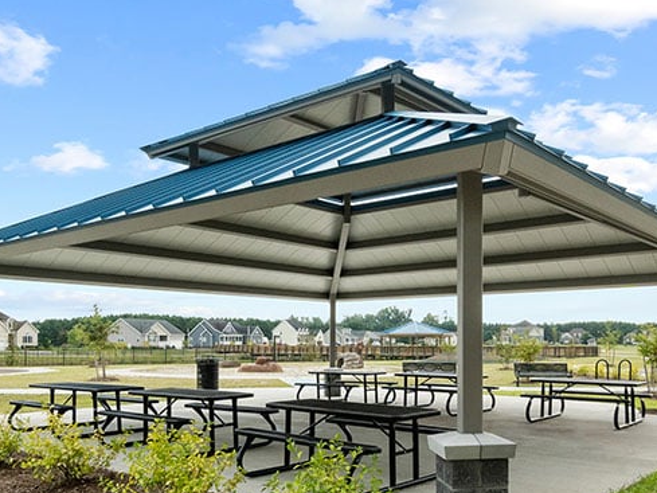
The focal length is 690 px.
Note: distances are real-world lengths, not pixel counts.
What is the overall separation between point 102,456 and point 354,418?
2.49 m

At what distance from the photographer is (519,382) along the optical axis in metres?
19.6

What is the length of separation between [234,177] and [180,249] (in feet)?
15.2

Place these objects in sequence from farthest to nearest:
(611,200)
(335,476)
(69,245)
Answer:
(69,245) > (611,200) > (335,476)

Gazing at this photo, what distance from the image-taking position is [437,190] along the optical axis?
10.0 m

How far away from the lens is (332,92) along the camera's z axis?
8936mm

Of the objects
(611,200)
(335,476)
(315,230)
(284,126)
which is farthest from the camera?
(315,230)

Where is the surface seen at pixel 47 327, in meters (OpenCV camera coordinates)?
(-32.24, 9.24, 81.43)

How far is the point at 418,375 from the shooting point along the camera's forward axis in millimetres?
14950

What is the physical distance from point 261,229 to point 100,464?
559cm

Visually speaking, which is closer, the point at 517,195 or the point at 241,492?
the point at 241,492

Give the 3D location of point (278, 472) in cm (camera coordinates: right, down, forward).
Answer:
(-47, 218, 675)

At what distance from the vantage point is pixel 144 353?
43048 mm

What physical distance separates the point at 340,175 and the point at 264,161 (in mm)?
2882

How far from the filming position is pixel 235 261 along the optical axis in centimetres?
1284

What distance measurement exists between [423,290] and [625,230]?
7.87 m

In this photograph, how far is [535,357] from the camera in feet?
81.5

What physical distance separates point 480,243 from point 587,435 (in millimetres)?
6351

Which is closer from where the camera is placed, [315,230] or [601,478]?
[601,478]

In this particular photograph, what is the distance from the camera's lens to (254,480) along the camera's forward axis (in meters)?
7.16

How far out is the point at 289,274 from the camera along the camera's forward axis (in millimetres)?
14341

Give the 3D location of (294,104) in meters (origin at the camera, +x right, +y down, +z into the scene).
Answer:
(-0.44, -1.95, 9.44)

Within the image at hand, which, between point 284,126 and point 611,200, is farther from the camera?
point 284,126
